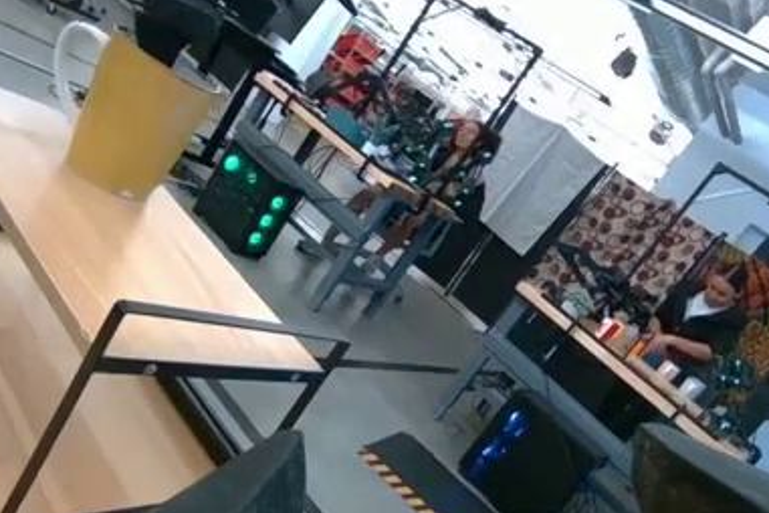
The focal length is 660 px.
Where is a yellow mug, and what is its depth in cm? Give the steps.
Location: (148, 104)
Edges: (85, 176), (145, 55)
Span in pixels = sqrt((145 - 85)**2 + (176 - 55)**2) = 135 px
Real span ~ 11.4 cm
Distance from the camera = focal length * real span / span in pixels = 660 * 11.4 / 135 = 55.7 cm
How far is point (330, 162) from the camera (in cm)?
385.4
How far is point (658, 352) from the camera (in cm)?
307.9
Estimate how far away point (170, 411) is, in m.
0.619
